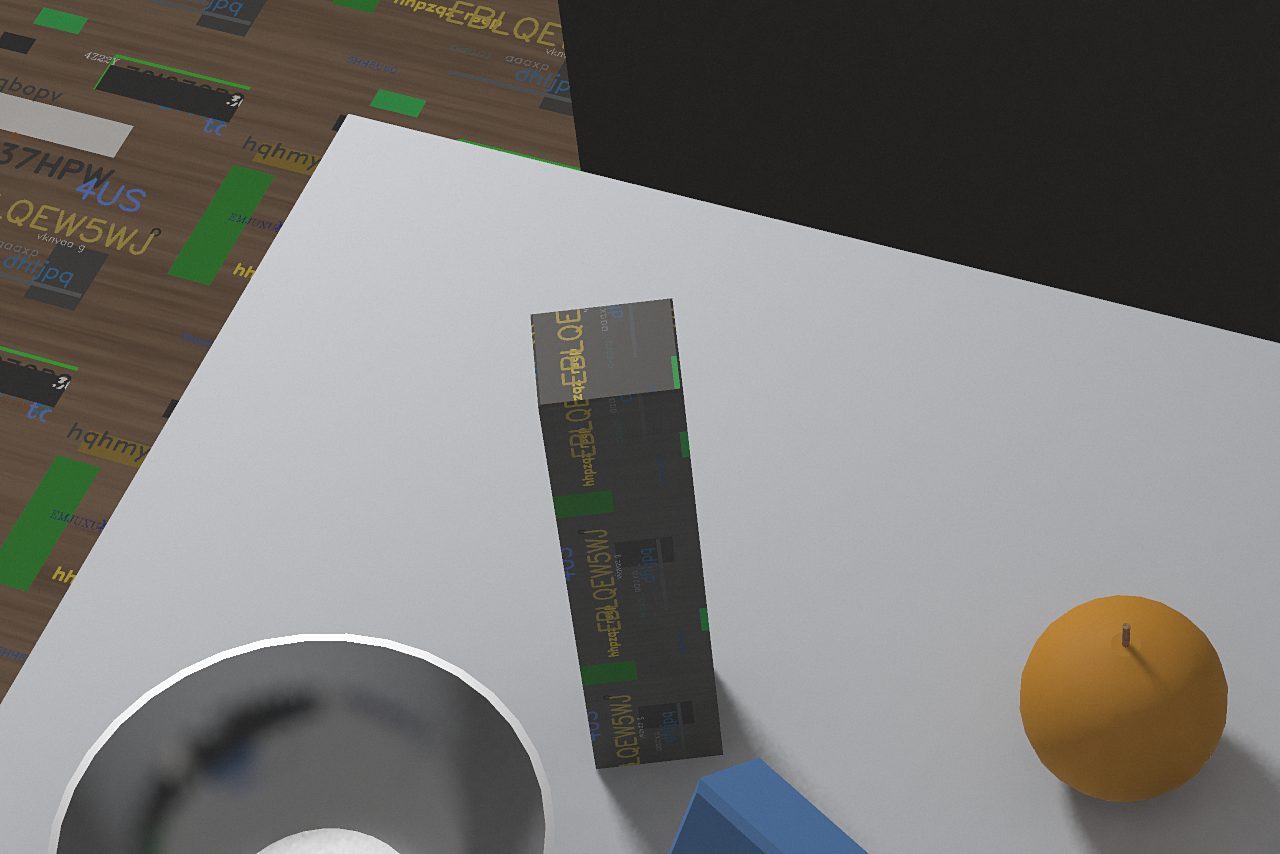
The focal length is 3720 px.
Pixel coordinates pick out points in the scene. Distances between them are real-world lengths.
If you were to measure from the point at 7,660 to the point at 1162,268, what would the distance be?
31.96 inches

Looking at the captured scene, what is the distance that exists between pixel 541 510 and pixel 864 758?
15.8 cm

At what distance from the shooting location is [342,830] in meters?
1.26

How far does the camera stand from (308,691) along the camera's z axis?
4.125 feet

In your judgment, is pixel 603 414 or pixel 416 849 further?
pixel 416 849

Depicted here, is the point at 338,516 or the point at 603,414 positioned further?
the point at 338,516

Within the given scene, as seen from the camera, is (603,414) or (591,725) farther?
(591,725)

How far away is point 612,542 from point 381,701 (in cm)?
13.0

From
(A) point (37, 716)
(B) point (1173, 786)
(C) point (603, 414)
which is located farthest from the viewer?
(A) point (37, 716)

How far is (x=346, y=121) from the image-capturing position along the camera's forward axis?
1.47m

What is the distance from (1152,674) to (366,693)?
26.3cm

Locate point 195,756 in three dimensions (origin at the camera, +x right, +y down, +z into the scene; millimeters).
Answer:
(-150, 111, 1253)

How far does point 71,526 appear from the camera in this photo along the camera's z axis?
7.335ft

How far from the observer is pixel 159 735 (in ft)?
4.08

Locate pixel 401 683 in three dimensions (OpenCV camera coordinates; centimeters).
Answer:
(-8.0, 8.6, 124.9)

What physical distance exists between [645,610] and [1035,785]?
0.506 ft

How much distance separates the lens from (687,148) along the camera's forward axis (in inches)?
68.57

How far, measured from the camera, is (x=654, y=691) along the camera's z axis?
1234mm

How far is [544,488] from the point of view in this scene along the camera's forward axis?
4.411 ft

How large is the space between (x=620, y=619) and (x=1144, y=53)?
488 mm

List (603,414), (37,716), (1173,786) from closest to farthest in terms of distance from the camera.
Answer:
1. (603,414)
2. (1173,786)
3. (37,716)

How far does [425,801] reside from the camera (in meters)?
1.25

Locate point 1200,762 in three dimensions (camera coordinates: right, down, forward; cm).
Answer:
(18.3, 11.0, 121.6)
